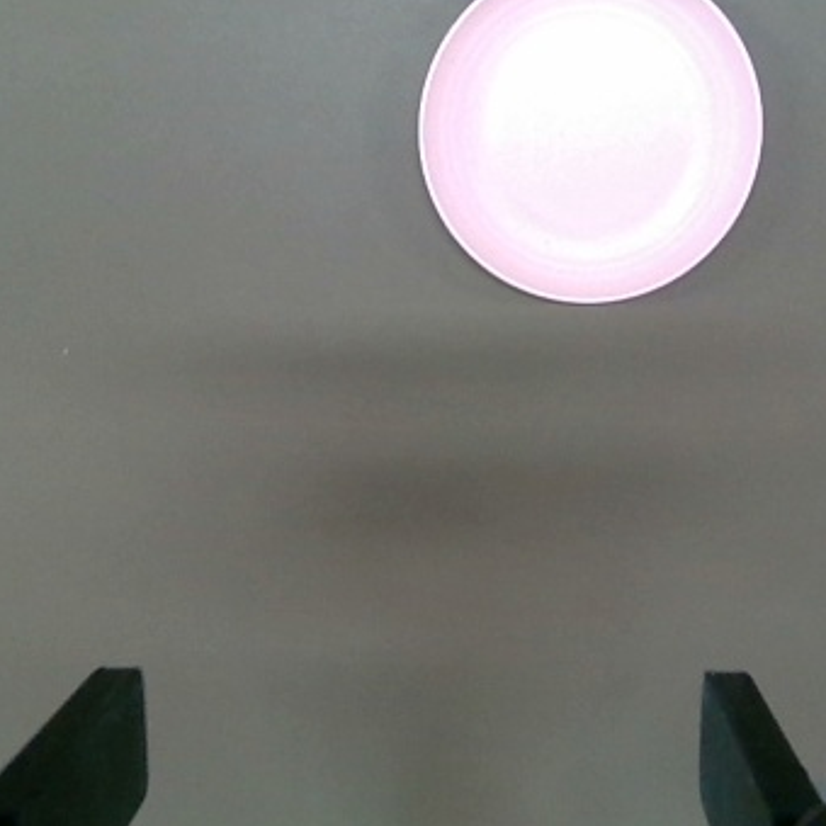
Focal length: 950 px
### How far off are the gripper fingertips from the pink plate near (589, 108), in inches?
Approximately 18 inches

